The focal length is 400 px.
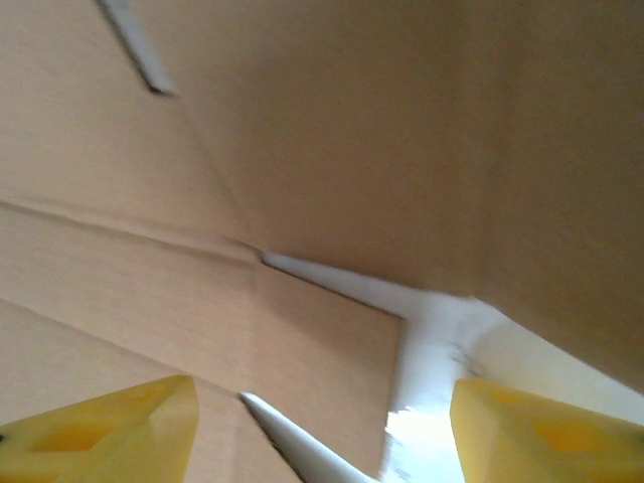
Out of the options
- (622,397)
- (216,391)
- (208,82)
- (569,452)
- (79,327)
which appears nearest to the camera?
(569,452)

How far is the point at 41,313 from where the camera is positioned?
170 mm

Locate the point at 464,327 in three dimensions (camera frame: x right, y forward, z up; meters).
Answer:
(0.034, 0.095, -0.020)

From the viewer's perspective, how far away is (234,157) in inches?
4.39

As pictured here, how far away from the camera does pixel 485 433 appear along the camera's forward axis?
0.07m

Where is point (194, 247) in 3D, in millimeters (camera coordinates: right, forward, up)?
(-40, 126, -1)

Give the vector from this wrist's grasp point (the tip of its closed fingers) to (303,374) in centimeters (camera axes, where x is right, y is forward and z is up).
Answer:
(-0.6, 2.5, -0.3)

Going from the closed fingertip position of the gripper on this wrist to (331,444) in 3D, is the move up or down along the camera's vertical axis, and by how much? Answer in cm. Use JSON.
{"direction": "down", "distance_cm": 2.4}

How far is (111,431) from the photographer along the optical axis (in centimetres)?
6.6

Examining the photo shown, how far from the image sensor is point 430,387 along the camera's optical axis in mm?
102

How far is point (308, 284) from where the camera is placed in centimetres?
11.1

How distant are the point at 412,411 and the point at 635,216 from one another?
6.8 centimetres

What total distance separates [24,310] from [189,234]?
0.356 feet

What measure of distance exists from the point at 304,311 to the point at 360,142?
4.9 centimetres

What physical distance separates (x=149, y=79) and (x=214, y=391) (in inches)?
4.04

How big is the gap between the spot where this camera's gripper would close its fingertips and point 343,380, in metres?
0.02

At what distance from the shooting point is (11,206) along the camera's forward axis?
16.4cm

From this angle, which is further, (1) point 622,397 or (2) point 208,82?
(2) point 208,82

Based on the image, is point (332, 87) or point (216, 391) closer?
point (332, 87)

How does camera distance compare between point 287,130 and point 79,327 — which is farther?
point 79,327

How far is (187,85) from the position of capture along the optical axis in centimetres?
11.1

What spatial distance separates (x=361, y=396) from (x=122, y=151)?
10.8cm

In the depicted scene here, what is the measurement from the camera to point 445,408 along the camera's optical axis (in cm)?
10.1

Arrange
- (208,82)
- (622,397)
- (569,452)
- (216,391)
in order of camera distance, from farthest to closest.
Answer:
1. (216,391)
2. (208,82)
3. (622,397)
4. (569,452)

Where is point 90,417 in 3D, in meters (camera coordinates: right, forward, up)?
(-0.041, 0.070, -0.031)

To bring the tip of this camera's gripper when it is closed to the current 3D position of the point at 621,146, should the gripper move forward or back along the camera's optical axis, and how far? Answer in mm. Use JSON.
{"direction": "back", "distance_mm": 18}

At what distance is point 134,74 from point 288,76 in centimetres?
5.7
